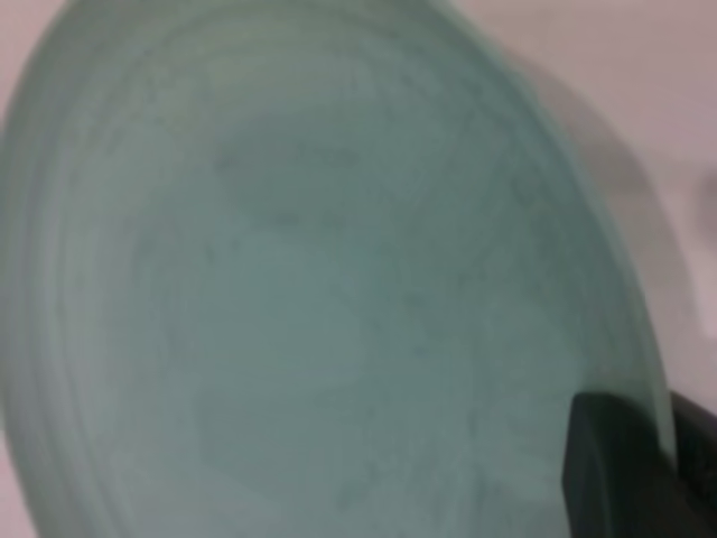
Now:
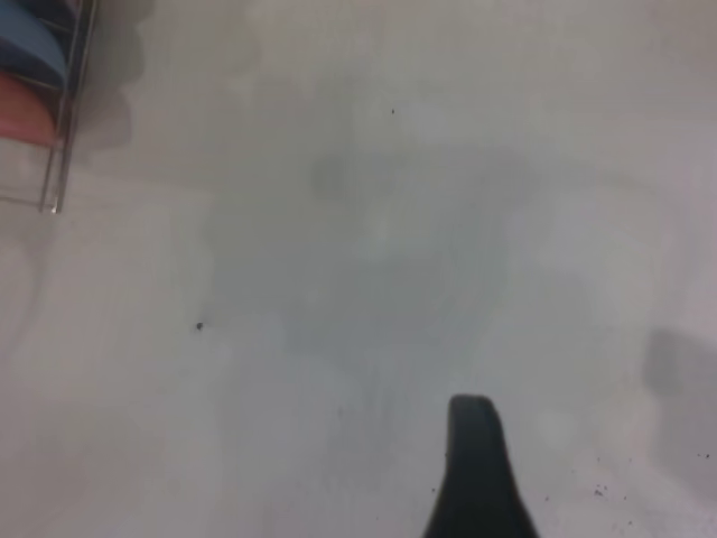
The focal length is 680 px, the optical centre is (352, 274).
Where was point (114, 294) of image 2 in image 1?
out of view
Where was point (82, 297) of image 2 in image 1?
out of view
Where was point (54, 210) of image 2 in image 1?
out of view
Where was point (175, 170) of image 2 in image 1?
out of view
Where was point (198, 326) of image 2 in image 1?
out of view
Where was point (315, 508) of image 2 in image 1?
out of view
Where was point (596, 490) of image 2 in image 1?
out of view
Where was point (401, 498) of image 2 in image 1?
out of view
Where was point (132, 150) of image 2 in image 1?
out of view
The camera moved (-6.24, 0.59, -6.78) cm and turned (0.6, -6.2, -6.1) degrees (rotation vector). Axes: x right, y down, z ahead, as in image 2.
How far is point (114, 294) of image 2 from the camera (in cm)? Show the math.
In image 1: out of view, so can't triangulate
Depth ~ 40.8 cm
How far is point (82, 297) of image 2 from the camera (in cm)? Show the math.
In image 1: out of view, so can't triangulate
Depth ~ 41.9 cm
